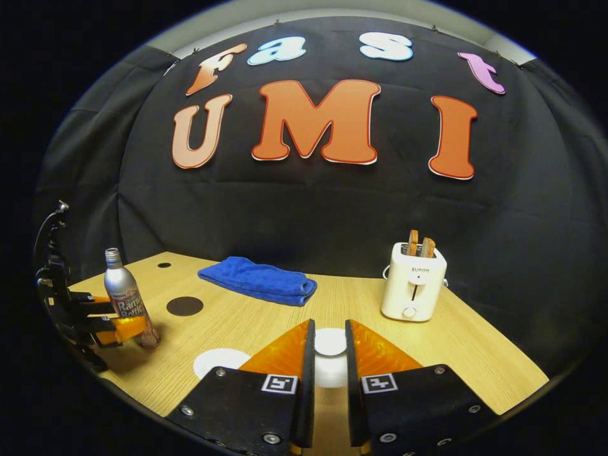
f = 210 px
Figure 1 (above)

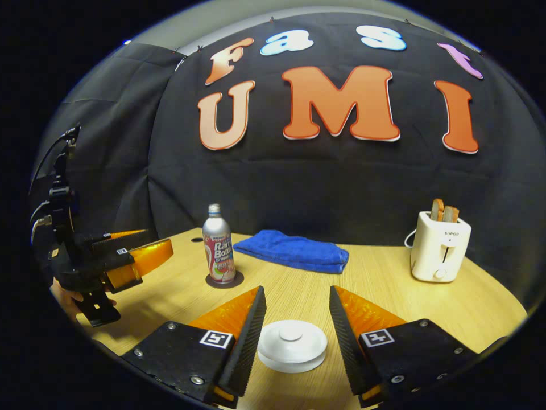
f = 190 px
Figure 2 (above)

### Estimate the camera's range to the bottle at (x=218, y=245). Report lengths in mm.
359

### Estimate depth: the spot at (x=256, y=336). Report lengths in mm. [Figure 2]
96

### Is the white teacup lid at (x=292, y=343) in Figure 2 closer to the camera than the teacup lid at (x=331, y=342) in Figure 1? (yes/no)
No

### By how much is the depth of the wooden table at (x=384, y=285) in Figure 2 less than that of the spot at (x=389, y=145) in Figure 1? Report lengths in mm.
155

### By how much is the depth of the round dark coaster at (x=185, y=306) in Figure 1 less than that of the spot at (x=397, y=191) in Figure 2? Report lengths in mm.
62

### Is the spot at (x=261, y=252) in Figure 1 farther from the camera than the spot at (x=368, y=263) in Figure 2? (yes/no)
Yes

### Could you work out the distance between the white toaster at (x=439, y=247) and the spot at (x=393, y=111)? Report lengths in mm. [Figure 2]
456

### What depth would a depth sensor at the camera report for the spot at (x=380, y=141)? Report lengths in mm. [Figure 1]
485

